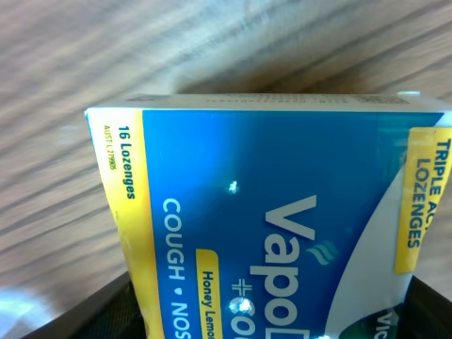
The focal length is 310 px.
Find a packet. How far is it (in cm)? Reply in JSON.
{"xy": [275, 188], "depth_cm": 6.6}
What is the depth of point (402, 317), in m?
0.075
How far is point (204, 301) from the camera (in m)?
0.075
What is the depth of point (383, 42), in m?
0.107
